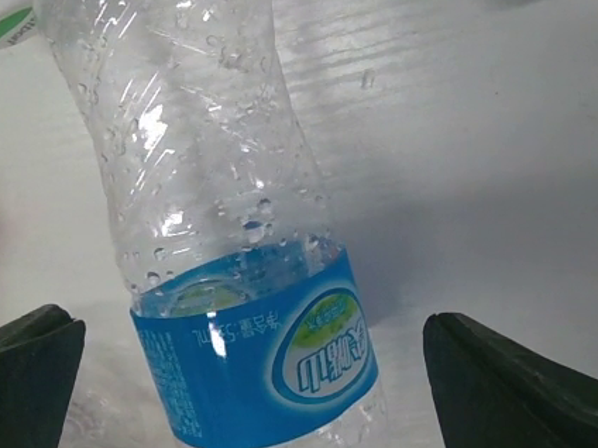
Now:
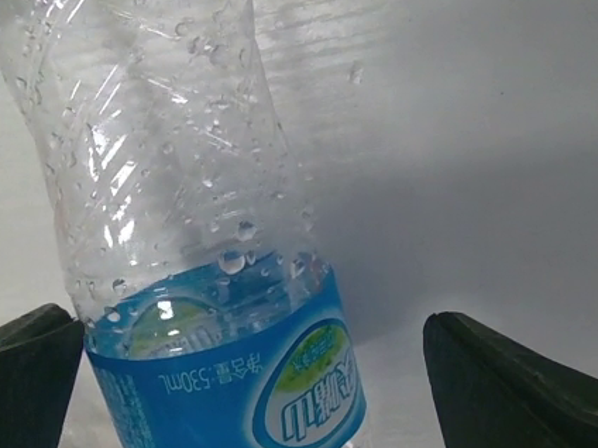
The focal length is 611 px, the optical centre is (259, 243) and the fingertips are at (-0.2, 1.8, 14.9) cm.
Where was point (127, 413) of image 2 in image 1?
[166, 368]
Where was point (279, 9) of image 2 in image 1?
[300, 26]
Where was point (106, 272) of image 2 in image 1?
[149, 243]
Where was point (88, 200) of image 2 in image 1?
[135, 185]
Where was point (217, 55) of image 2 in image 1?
[244, 67]
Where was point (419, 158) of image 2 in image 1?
[426, 156]
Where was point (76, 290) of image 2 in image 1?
[124, 261]
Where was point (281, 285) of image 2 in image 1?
[297, 254]
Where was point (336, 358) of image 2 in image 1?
[347, 323]
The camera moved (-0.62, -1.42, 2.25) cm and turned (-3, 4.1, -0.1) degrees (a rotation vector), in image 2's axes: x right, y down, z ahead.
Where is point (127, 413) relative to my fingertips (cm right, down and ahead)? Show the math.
Same point in image 1: (166, 368)
Lens distortion: small
Without the rotation = (166, 368) rotated by (3, -4.1, 0.1) degrees = (122, 336)
Shift in y = 336 - 413 = -77 px
Pixels from centre = 336 - 243 = 93 px
Depth = (focal length * move down - pixels from centre * move ahead) / shift = (611 * (-1.42) - 93 * 2.25) / (-77) = (-867.62 - 209.25) / (-77) = -1076.87 / (-77) = 14.0 cm
Right of the camera = (x - centre x) * depth / focal length = (127 - 259) * 14.0 / 611 = -3.0 cm
Down from the camera = (y - centre y) * depth / focal length = (413 - 243) * 14.0 / 611 = 3.9 cm
From the fingertips = (right, down, depth) - fingertips = (-3.0, 3.9, 14.0) - (-0.2, 1.8, 14.9) = (-2.8, 2.1, -0.9) cm
If I closed now, would that point be between the fingertips? maybe
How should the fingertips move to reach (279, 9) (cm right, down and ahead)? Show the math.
Same point in image 1: (300, 26)
Lens distortion: small
Without the rotation = (300, 26) rotated by (3, -4.1, 0.1) degrees = (257, -10)
Shift in x = 257 - 279 = -22 px
Pixels from centre = 257 - 259 = -2 px
Depth = (focal length * move right - pixels from centre * move ahead) / shift = (611 * (-0.62) - (-2) * 2.25) / (-22) = (-378.82 - (-4.5)) / (-22) = -374.32 / (-22) = 17.0 cm
Right of the camera = (x - centre x) * depth / focal length = (279 - 259) * 17.0 / 611 = 0.6 cm
Down from the camera = (y - centre y) * depth / focal length = (9 - 243) * 17.0 / 611 = -6.5 cm
From the fingertips = (right, down, depth) - fingertips = (0.6, -6.5, 17.0) - (-0.2, 1.8, 14.9) = (0.8, -8.3, 2.1) cm
If I closed now, would that point be between the fingertips? no
